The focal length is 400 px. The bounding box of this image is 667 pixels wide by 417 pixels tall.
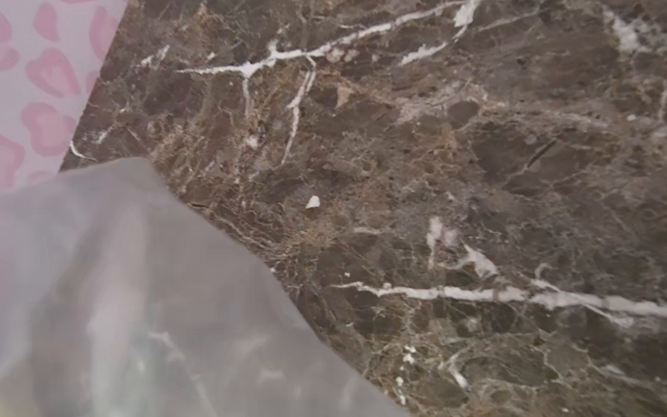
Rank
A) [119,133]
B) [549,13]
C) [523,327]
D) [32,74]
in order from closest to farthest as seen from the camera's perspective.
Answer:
[523,327] → [549,13] → [119,133] → [32,74]

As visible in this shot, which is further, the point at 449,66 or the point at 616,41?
the point at 449,66

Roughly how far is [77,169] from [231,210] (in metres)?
0.256

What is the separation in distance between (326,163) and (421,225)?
0.081 metres

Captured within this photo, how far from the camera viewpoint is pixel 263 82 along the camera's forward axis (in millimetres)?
340

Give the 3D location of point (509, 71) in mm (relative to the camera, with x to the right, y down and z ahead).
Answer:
(96, -69, 244)

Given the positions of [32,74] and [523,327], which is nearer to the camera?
[523,327]

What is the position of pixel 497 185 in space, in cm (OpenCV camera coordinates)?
(8.5, -1.0, 22.5)

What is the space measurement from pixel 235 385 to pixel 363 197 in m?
0.143

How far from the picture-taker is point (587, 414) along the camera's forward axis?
173 mm

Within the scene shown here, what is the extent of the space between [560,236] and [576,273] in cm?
1.8

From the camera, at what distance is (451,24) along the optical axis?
273 millimetres

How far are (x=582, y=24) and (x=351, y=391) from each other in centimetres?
21.9

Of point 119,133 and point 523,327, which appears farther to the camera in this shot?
point 119,133

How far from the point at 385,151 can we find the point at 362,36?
0.090m

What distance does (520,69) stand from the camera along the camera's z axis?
241 mm

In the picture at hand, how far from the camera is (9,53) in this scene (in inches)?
18.44

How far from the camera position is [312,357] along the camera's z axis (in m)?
0.238

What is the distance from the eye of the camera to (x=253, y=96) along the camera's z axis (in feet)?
1.117

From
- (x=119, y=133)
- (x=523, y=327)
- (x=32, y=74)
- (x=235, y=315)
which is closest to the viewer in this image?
(x=523, y=327)

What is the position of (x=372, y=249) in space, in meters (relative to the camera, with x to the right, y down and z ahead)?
(0.022, 0.025, 0.245)

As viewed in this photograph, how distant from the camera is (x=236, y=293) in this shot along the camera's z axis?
0.281m

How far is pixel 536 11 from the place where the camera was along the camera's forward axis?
24.9cm
